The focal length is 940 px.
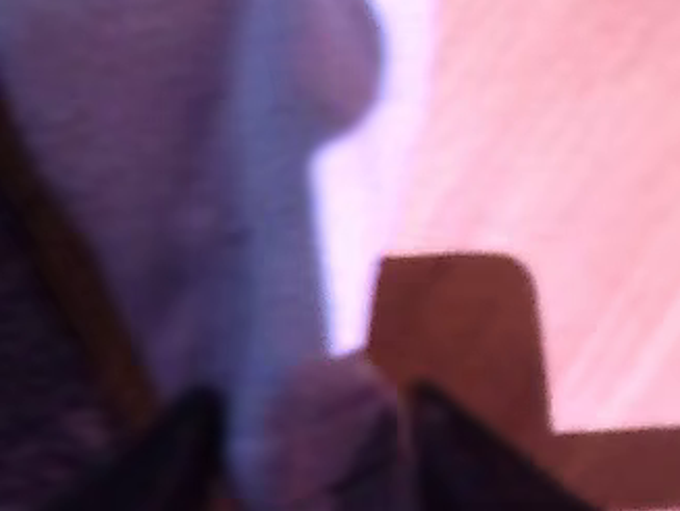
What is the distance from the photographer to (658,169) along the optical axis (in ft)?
0.516

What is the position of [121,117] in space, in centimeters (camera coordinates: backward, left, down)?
(-13.1, 3.1, -2.0)

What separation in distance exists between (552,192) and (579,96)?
0.017m

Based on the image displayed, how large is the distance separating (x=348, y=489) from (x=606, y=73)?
8.3cm

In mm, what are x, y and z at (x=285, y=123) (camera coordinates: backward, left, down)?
(-123, 7, -17)

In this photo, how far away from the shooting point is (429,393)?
130 millimetres

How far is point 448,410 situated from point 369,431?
1.2 cm

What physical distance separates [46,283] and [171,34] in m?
0.040

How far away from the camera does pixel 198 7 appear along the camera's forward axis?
131mm

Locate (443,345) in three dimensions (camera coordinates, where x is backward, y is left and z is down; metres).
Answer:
(-0.153, -0.017, 0.014)

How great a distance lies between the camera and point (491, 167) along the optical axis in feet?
0.508

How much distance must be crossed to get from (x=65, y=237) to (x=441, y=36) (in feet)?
0.227

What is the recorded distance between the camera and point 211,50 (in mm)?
130

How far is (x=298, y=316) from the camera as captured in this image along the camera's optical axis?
11.8 centimetres

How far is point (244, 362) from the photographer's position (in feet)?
0.392

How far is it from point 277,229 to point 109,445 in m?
0.041

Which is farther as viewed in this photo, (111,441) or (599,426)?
(599,426)

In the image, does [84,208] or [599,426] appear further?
[599,426]

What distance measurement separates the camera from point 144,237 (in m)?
0.131

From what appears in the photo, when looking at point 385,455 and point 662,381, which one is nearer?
point 385,455

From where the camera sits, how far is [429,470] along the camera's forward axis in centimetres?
11.6
